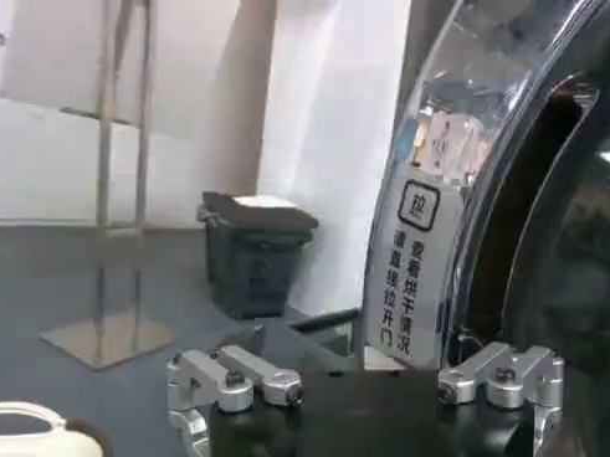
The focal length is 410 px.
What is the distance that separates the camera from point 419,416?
0.397 feet

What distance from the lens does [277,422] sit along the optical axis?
11.9 centimetres

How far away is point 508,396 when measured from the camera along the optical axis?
4.86 inches

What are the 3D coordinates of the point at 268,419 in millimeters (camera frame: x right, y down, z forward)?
(-10, 56, 120)

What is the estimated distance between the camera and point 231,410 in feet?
0.41

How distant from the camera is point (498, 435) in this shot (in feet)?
0.37

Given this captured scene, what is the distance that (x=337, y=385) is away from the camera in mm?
141

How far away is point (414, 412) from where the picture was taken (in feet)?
0.40

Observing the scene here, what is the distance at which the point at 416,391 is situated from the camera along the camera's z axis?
0.13 meters

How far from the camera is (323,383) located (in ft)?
0.47
